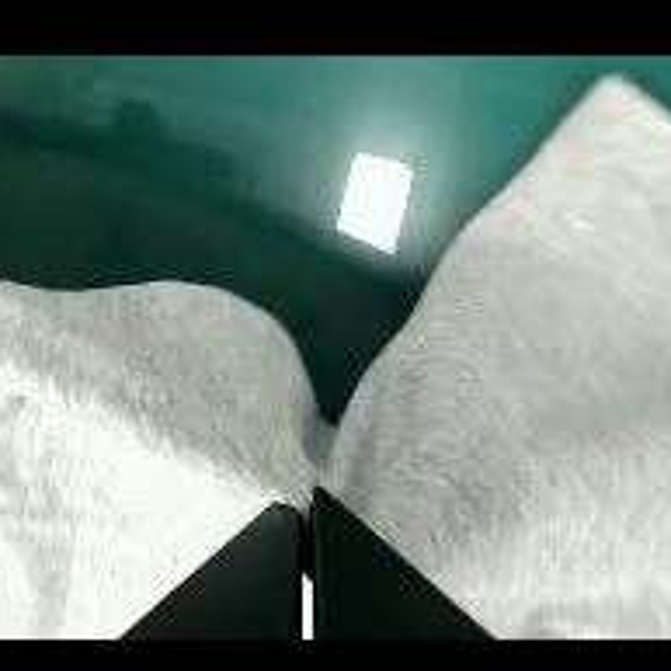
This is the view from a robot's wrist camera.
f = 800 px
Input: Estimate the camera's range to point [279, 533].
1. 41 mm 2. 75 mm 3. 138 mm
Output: 3. 138 mm
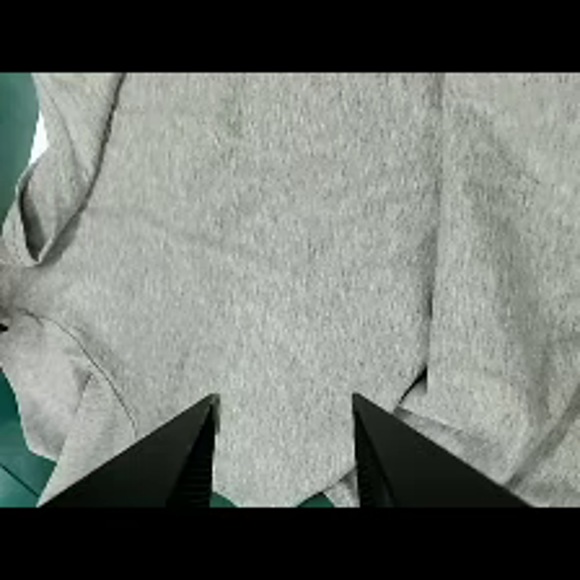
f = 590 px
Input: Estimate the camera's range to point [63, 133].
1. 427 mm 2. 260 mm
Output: 1. 427 mm
